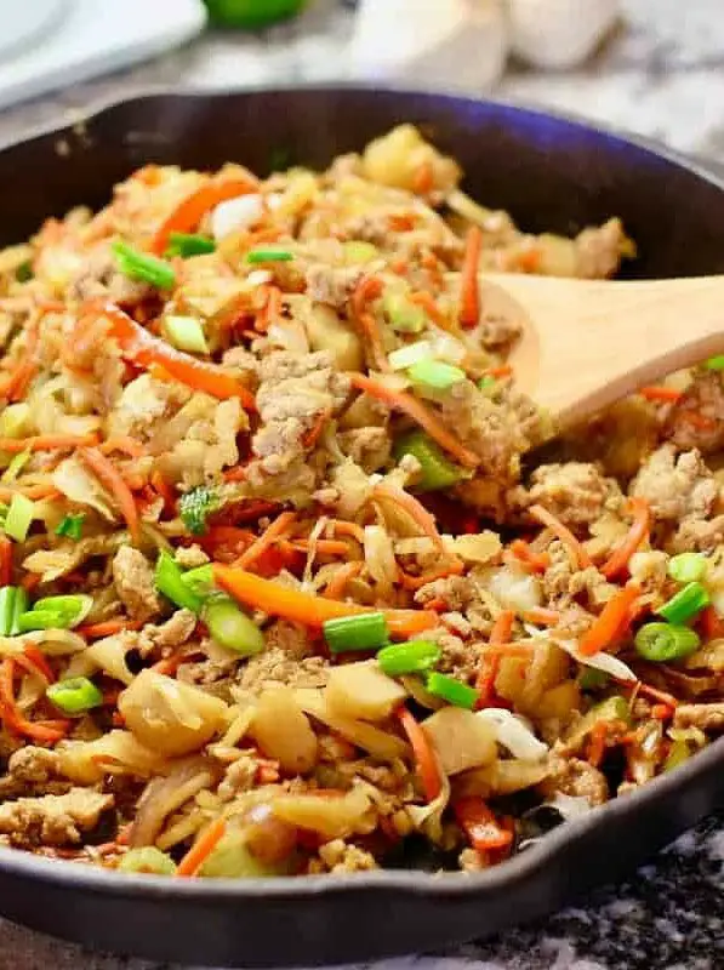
The length of the green onion piece at (355, 633) is about 0.7 in.
From the image, the width of the sliced green onion at (428, 462) is estimated at 0.5 in.
In reality, the shredded carrot at (308, 604) is 0.3 in wide.
In reality, the green onion piece at (355, 633) is 0.4 in wide.
